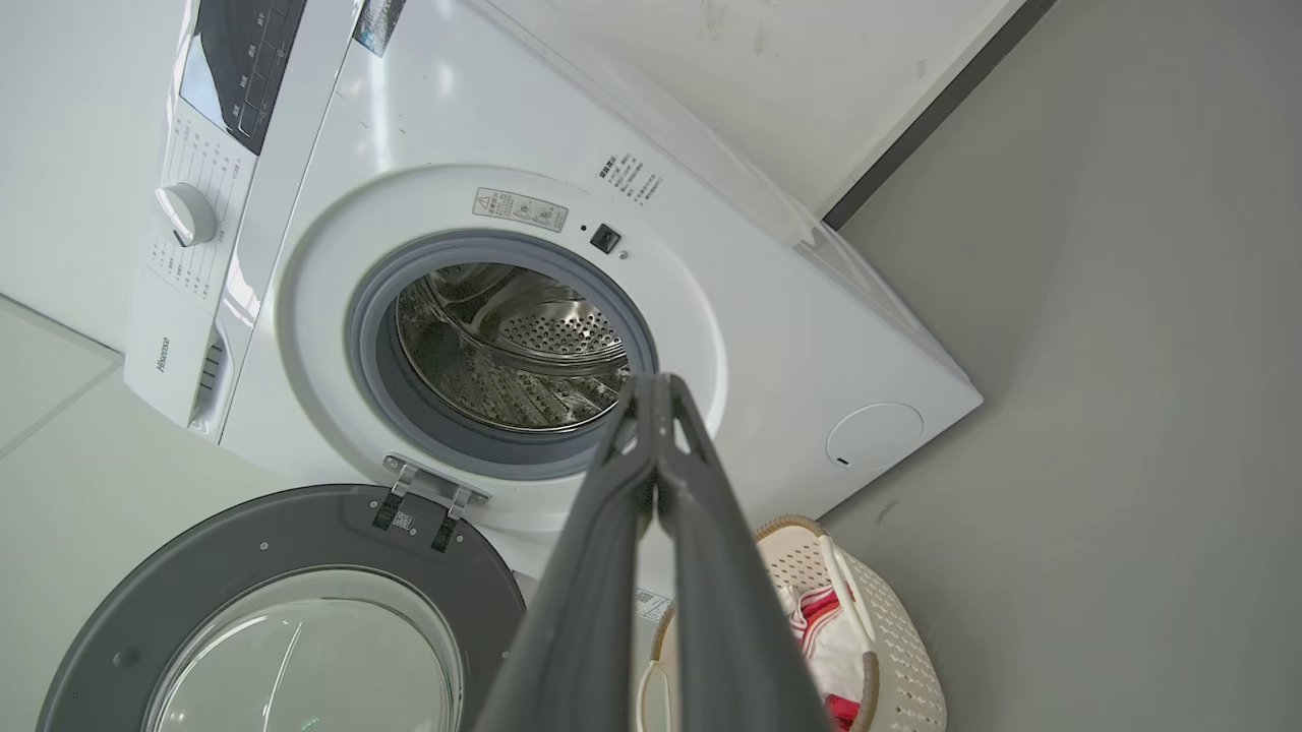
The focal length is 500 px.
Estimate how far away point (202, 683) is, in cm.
47.2
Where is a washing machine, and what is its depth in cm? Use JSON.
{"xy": [468, 237], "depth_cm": 47.4}
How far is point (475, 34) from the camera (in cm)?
36.6
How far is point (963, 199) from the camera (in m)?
0.804
